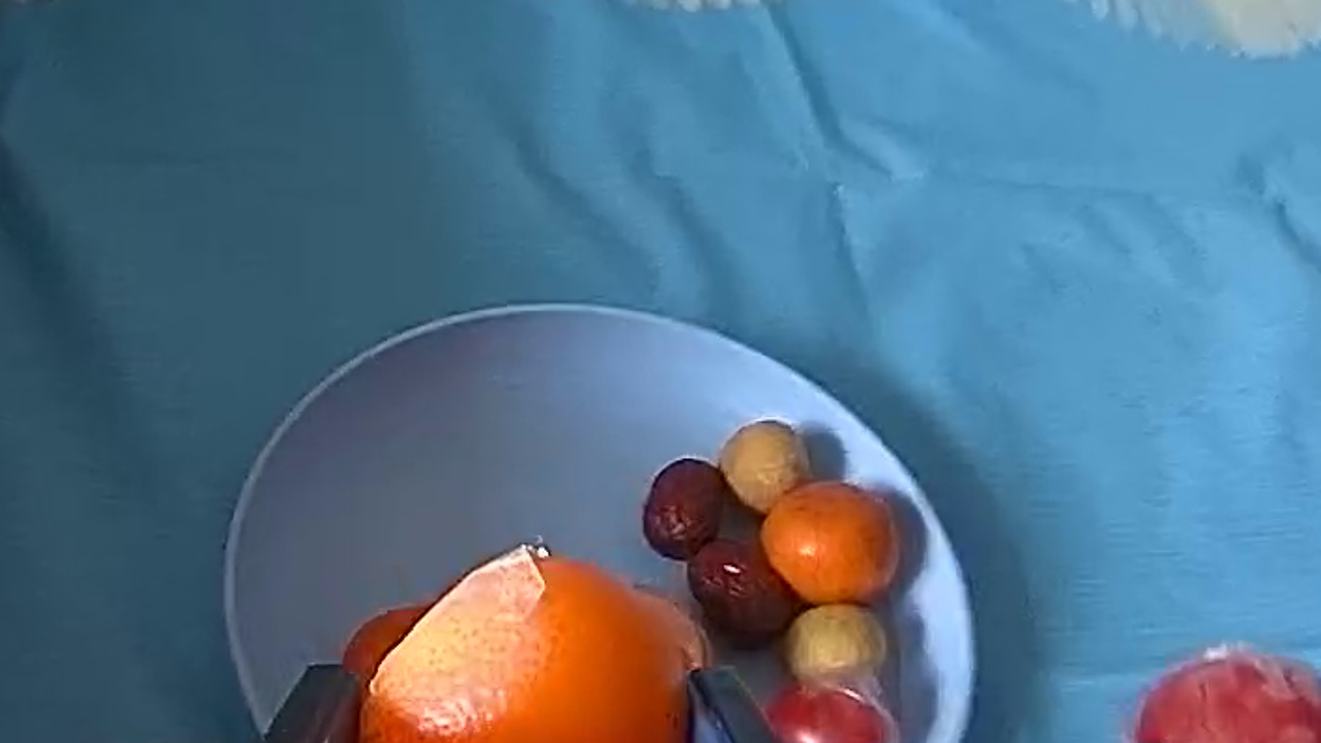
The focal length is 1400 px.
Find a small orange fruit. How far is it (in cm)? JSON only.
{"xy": [829, 539], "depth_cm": 36.7}
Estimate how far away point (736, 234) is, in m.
0.491
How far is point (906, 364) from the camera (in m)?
0.458
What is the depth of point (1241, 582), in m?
0.406
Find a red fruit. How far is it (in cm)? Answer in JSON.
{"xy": [1245, 727], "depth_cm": 16.4}
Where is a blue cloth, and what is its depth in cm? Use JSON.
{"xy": [1220, 311], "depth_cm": 49.2}
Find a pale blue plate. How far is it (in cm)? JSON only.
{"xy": [378, 463], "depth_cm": 38.4}
